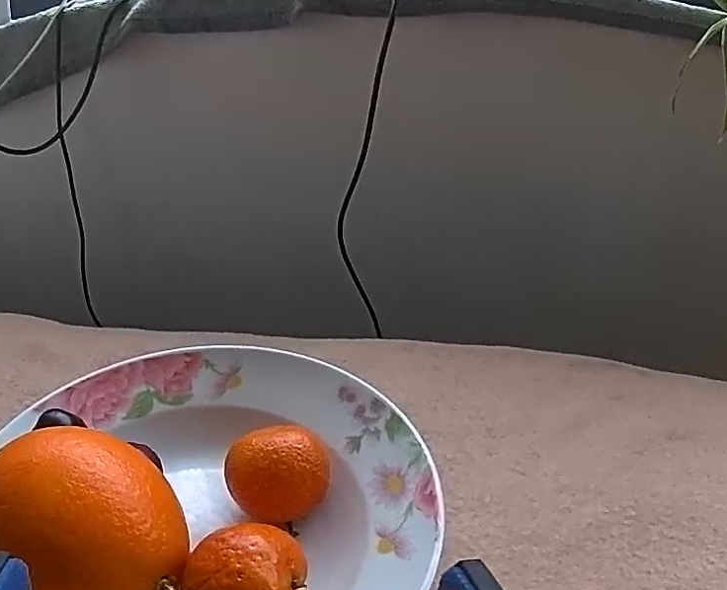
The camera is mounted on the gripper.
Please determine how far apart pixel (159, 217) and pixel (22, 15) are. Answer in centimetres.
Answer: ~24cm
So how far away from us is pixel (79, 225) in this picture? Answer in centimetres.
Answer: ~46cm
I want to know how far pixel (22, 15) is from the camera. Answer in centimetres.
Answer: ~44cm
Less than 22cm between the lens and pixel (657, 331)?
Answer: No
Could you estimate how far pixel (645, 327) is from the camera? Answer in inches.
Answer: ~18in
